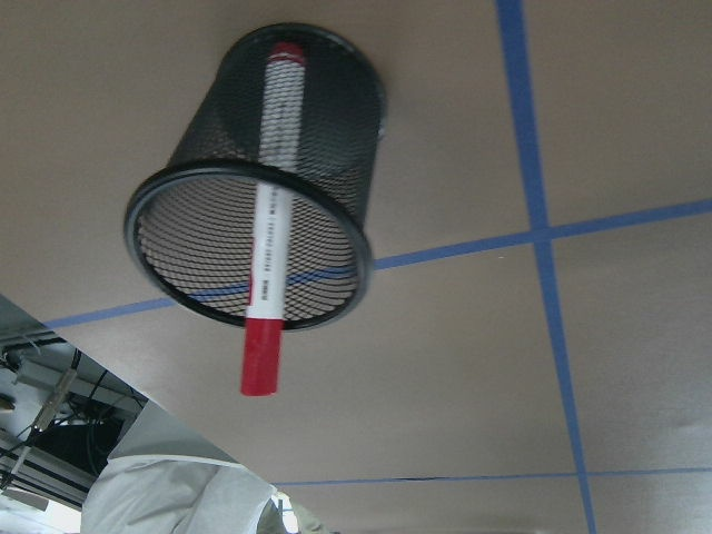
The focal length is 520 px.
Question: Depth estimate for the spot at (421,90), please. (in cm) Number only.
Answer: 24.4

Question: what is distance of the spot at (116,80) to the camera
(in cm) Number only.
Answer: 25.9

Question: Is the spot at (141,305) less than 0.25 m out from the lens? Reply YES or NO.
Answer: NO.

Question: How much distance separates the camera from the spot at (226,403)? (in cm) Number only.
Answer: 54.8

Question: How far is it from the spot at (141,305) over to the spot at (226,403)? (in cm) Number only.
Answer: 17.6

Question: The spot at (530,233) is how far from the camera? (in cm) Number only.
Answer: 30.7

